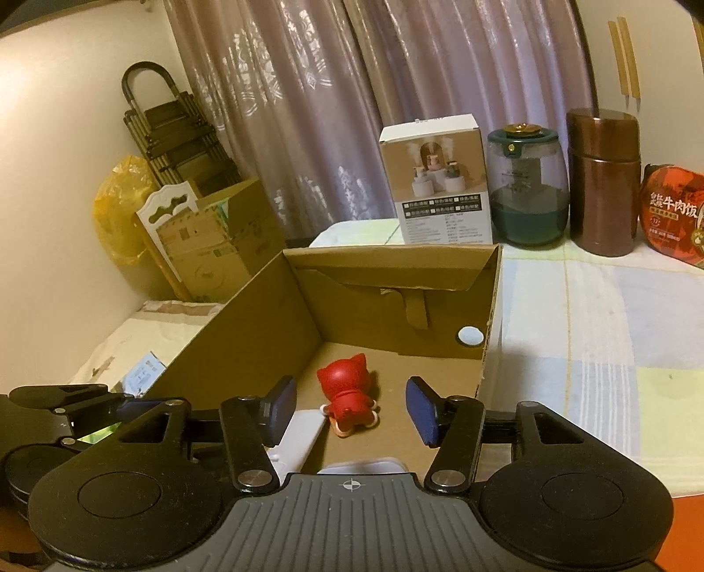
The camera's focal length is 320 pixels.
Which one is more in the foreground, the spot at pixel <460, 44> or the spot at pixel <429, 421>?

spot at pixel <429, 421>

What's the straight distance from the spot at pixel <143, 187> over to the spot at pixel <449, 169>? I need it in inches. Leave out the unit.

51.4

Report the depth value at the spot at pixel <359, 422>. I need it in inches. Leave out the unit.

10.7

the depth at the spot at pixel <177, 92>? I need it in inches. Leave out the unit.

54.6

